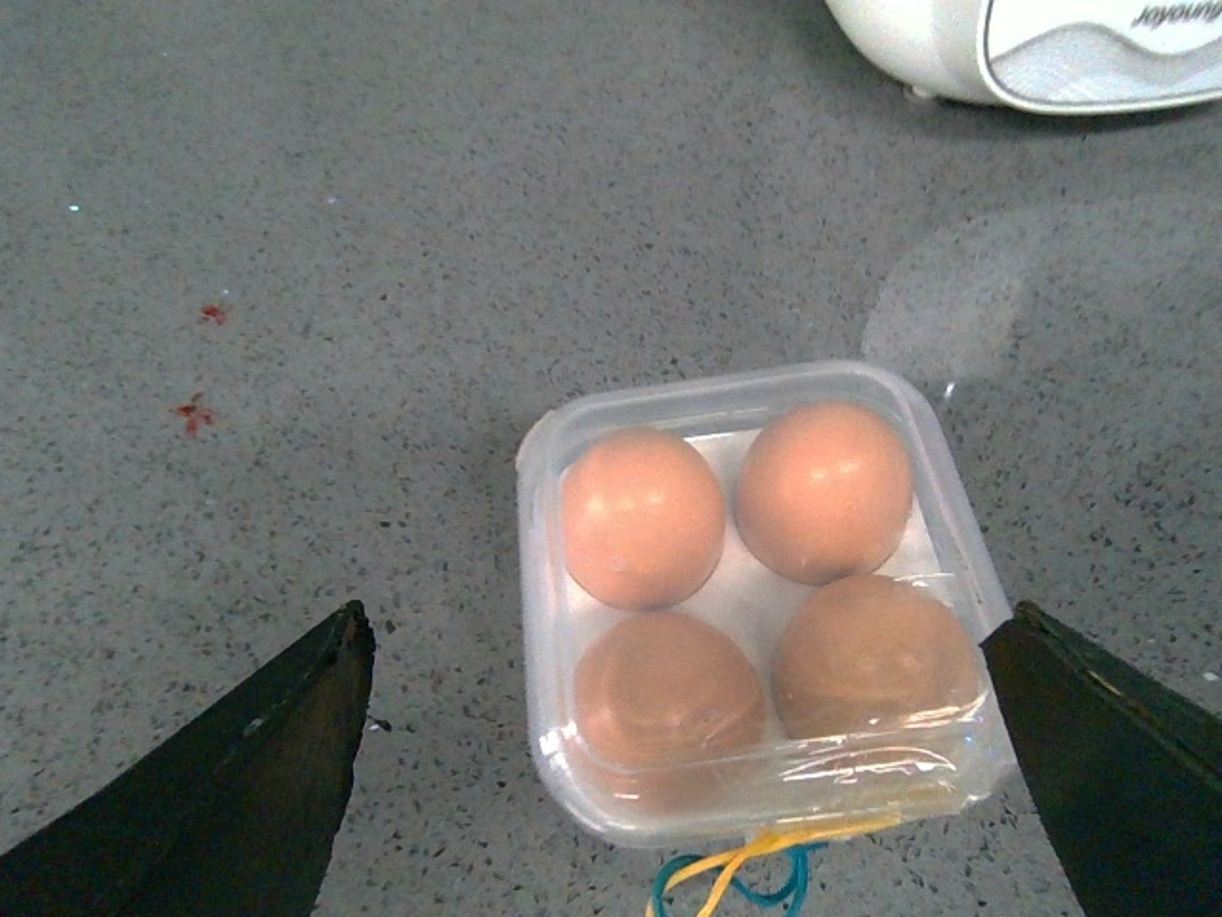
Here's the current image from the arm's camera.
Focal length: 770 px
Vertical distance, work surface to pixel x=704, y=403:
6.1 cm.
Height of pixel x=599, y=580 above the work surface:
5.3 cm.
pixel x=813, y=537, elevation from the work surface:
4.9 cm.
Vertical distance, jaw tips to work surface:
10.6 cm.
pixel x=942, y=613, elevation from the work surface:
5.7 cm.
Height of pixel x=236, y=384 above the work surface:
0.0 cm.
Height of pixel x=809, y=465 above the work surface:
5.8 cm.
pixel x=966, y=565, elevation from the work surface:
5.8 cm.
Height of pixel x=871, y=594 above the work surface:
5.5 cm.
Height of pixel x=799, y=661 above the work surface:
5.1 cm.
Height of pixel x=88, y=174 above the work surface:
0.0 cm.
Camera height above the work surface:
20.5 cm.
